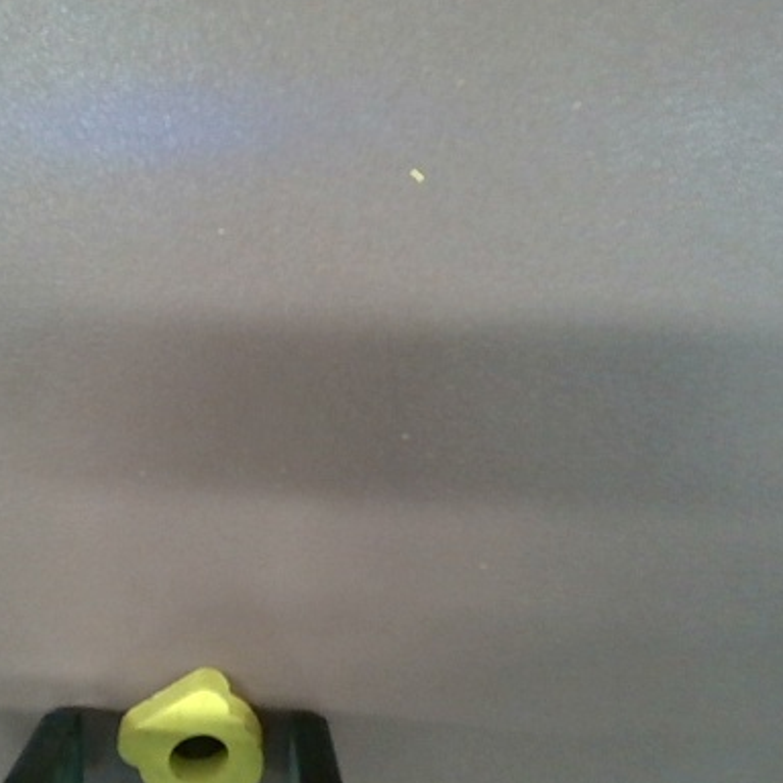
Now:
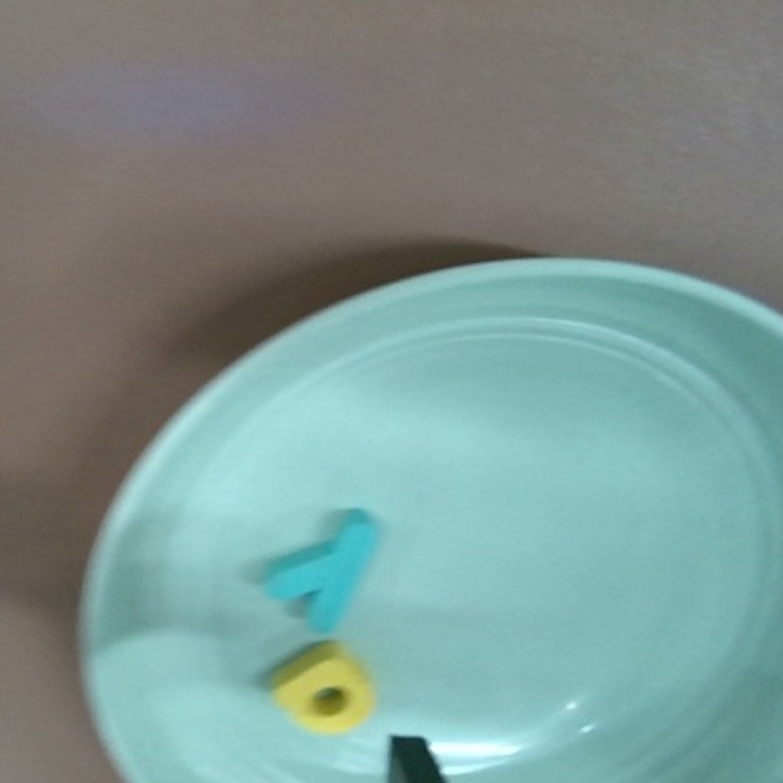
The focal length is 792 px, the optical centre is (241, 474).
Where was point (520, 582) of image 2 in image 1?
out of view
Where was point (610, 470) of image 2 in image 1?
out of view
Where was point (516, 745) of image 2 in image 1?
out of view
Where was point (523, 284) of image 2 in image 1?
out of view
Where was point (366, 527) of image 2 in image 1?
out of view
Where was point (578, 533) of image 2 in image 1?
out of view
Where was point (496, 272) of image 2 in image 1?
out of view
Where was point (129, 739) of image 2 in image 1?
out of view
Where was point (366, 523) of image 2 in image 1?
out of view
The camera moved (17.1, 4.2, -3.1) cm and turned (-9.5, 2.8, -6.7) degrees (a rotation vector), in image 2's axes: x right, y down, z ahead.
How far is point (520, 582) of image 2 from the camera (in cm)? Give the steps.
Match in image 1: out of view, so can't triangulate
Depth by eye: about 21.0 cm
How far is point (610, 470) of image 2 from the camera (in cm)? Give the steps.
Match in image 1: out of view, so can't triangulate
Depth by eye: about 19.4 cm
